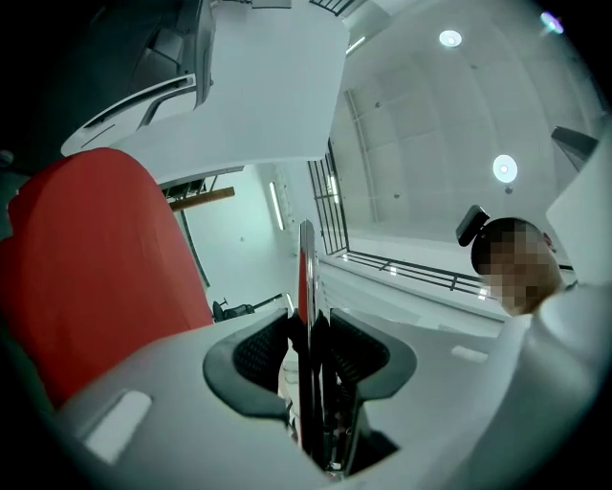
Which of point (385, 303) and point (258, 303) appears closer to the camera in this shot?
point (385, 303)

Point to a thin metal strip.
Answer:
(306, 259)

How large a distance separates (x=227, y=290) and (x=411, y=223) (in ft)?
19.380

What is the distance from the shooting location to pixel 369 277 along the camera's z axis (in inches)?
84.13

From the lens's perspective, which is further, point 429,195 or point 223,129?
point 429,195

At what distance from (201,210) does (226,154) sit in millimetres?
2863

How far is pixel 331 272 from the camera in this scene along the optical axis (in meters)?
2.741

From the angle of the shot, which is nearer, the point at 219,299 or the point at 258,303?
the point at 219,299

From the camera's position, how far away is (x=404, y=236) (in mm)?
3833

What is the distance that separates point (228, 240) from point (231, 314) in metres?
1.781

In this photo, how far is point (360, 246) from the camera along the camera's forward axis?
4.869 metres

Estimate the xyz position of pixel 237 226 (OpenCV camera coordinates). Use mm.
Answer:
(-1783, -379, 3453)

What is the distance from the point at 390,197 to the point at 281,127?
15.070 feet

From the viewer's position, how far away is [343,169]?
5.683 meters

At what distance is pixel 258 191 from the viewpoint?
3579mm

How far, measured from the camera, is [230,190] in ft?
7.092

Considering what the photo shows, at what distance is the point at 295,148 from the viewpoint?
3.729ft

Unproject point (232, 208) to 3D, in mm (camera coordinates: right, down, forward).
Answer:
(-1864, -825, 3318)
